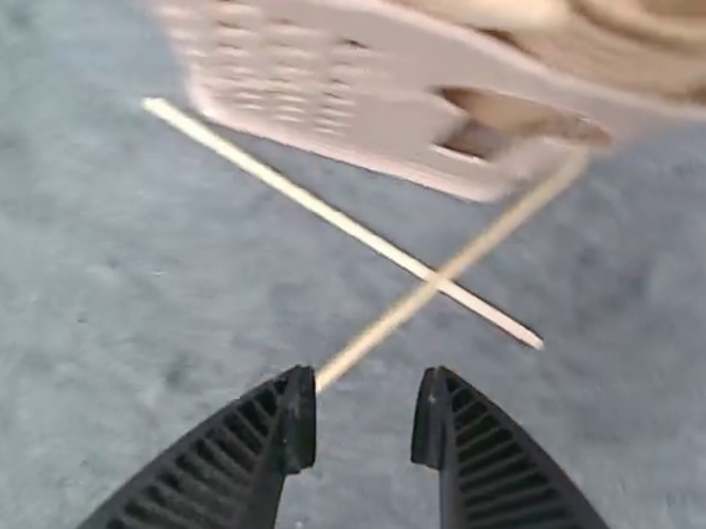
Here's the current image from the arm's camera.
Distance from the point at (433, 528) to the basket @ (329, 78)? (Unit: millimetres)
196

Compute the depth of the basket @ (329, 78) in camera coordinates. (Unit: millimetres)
184

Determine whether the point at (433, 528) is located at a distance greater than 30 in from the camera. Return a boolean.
false

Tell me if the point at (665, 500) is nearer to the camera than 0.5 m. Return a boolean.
true

